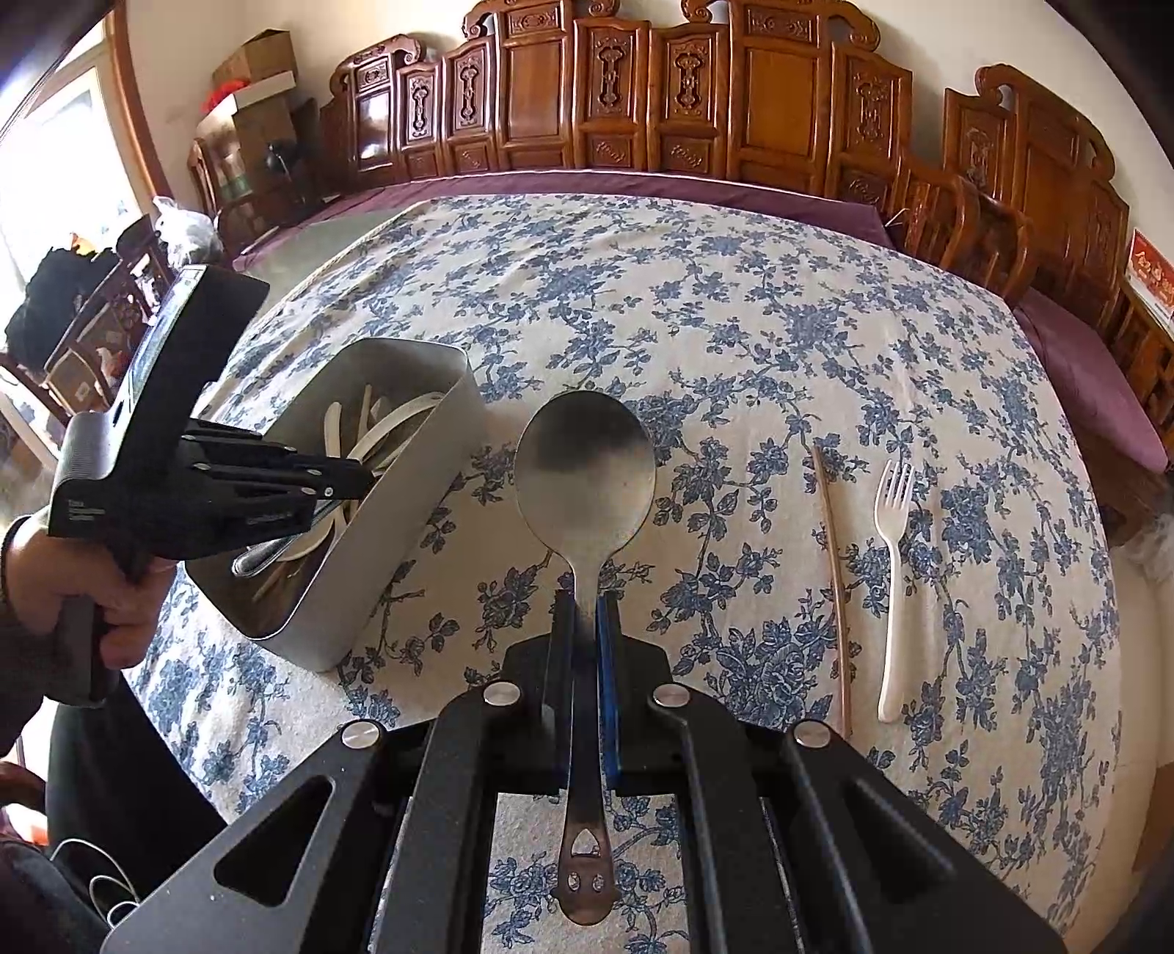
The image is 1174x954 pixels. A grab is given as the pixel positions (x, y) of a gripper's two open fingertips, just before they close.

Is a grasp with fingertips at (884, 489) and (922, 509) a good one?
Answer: Yes

